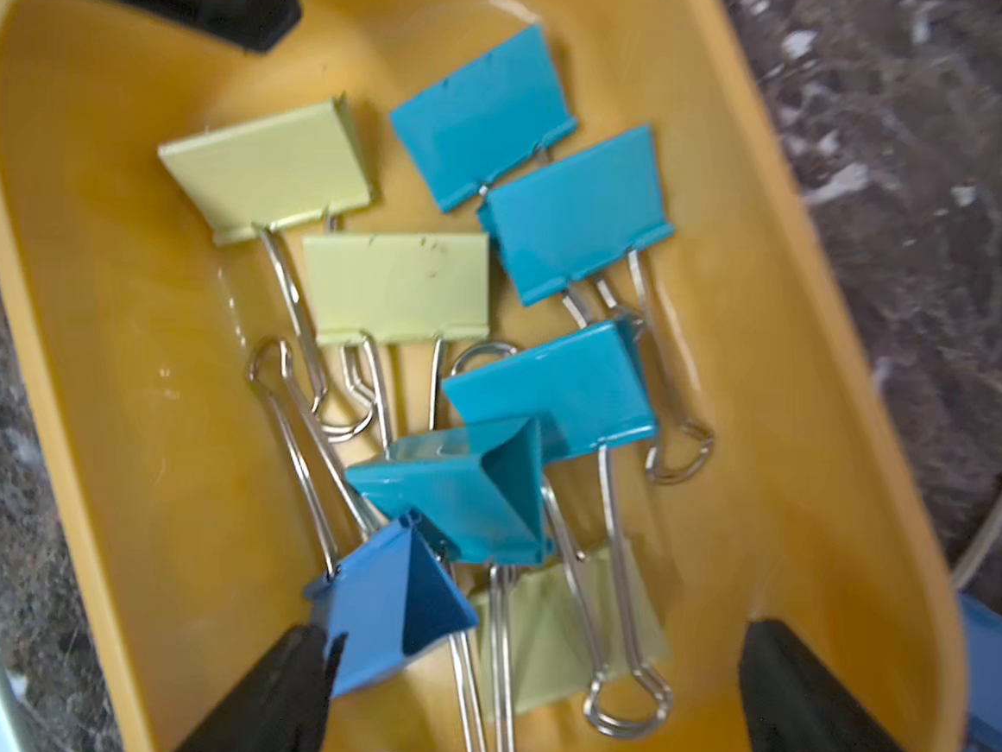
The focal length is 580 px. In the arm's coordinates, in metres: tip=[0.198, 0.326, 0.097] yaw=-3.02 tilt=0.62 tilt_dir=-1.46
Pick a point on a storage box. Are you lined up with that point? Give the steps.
Storage box: at (809, 364)
Going straight down, the gripper lands at: (530, 575)
Gap right in the picture ~ 0.062 m
Gap up in the picture ~ 0.049 m
Picture right, in the arm's axes = (cos(yaw), sin(yaw)) = (cos(-3.02), sin(-3.02)) = (-0.993, -0.121)
Picture up, in the arm's axes = (-sin(yaw), cos(yaw)) = (0.121, -0.993)
Move = gap right * picture right + gap up * picture up = 0.062 * (-0.993, -0.121) + 0.049 * (0.121, -0.993) = (-0.056, -0.056) m
Goal = tip + move = (0.198, 0.326) + (-0.056, -0.056) = (0.142, 0.270) m
Distance to move = sqrt((-0.056)**2 + (-0.056)**2) = 0.079 m
Lined up (within 0.02 m)? 0.079 >= 0.02, so no
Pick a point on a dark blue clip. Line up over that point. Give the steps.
Dark blue clip: at (389, 617)
Going straight down, the gripper lands at: (530, 575)
Gap right in the picture ~ -0.035 m
Gap up in the picture ~ -0.008 m
Picture right, in the arm's axes = (cos(yaw), sin(yaw)) = (cos(-3.02), sin(-3.02)) = (-0.993, -0.121)
Picture up, in the arm's axes = (-sin(yaw), cos(yaw)) = (0.121, -0.993)
Move = gap right * picture right + gap up * picture up = -0.035 * (-0.993, -0.121) + (-0.008) * (0.121, -0.993) = (0.034, 0.012) m
Goal = tip + move = (0.198, 0.326) + (0.034, 0.012) = (0.232, 0.338) m
Distance to move = sqrt(0.034**2 + 0.012**2) = 0.036 m
Lined up before the move (within 0.02 m)? 0.036 >= 0.02, so no
